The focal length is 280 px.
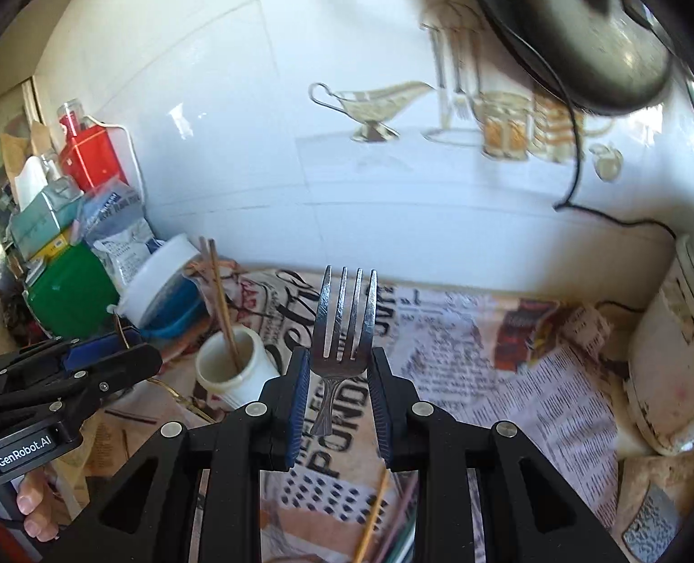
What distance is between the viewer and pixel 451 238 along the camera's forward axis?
33.7 cm

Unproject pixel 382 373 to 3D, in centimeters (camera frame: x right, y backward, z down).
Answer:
(1.3, -9.9, 3.4)

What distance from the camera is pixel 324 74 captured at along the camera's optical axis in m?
0.240

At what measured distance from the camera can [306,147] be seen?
1.019ft

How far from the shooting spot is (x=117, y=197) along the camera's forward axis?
362 mm

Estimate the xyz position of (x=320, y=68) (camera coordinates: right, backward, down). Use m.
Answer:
(-0.025, -0.236, -0.229)

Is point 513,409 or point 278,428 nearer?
point 278,428

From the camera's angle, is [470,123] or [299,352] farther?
[470,123]

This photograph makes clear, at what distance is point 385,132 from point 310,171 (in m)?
0.110

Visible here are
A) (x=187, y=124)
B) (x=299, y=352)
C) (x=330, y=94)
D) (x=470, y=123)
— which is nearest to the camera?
(x=299, y=352)

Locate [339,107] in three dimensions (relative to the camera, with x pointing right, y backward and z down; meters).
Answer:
(-0.006, -0.265, -0.192)

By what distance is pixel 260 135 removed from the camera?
31.3cm

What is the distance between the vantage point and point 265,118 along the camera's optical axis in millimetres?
294

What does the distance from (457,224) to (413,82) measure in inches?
6.90

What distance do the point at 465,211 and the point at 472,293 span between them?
118 millimetres

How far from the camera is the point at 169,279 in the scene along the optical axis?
0.368 metres

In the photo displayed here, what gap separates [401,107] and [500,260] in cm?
22.6

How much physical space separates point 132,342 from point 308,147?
28.1 cm

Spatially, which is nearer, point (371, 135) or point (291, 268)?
point (371, 135)

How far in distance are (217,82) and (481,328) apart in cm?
50.2

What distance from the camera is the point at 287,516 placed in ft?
0.728

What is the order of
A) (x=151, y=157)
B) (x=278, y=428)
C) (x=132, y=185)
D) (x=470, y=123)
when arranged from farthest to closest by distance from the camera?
1. (x=132, y=185)
2. (x=151, y=157)
3. (x=470, y=123)
4. (x=278, y=428)

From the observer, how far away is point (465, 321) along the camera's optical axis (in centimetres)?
38.9
